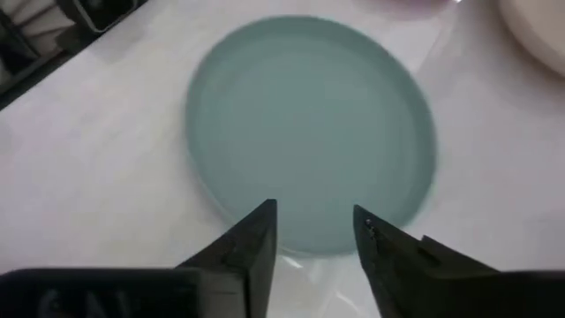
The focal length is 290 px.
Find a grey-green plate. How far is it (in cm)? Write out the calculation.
Pixel: (311, 126)
Edge pixels: (188, 134), (433, 134)
Size in the image = 433 - 188 = 245 px
Physical size: about 18.4 cm
Depth = focal length * physical size / size in the image = 290 * 18.4 / 245 = 21.8 cm
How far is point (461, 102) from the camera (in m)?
0.257
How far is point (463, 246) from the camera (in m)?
0.210
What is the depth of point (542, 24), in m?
0.310
